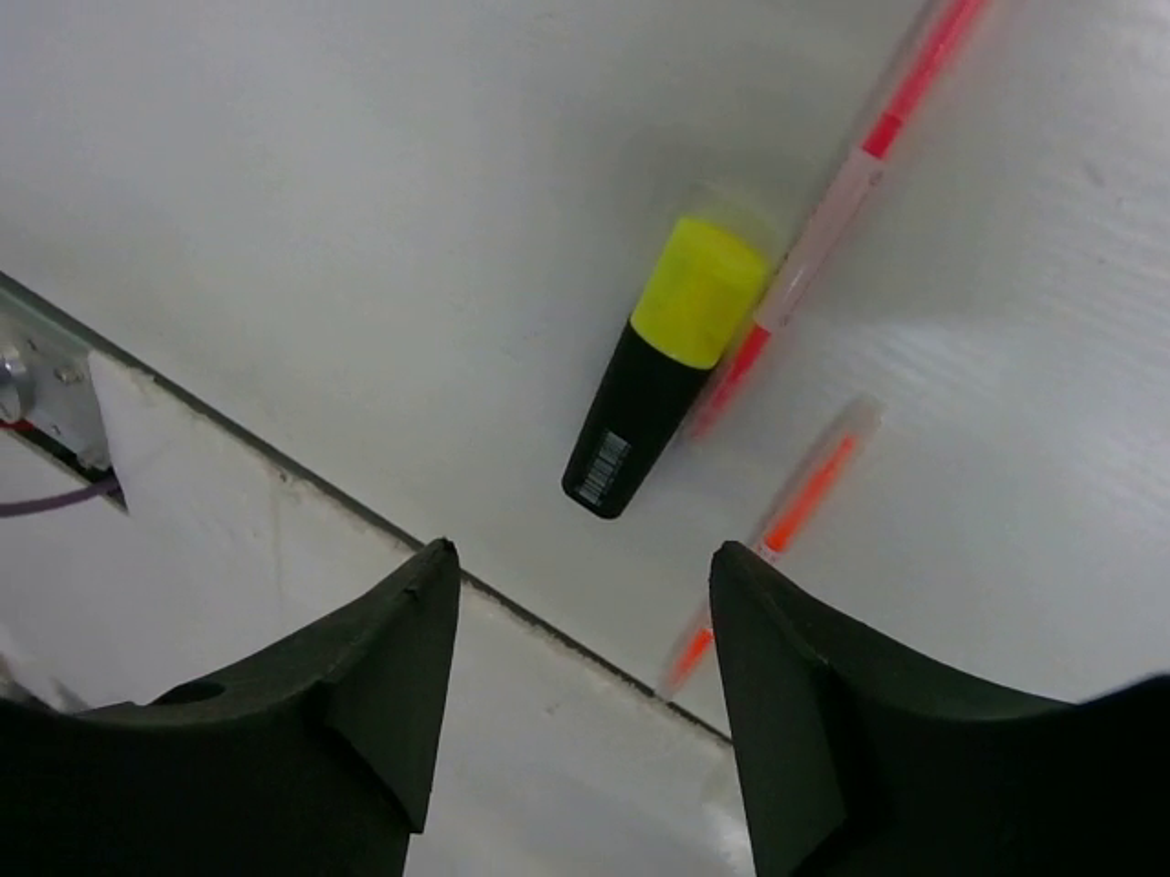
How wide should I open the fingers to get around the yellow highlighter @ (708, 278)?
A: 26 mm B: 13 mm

A: 26 mm

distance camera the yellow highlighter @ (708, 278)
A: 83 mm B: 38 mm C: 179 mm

C: 179 mm

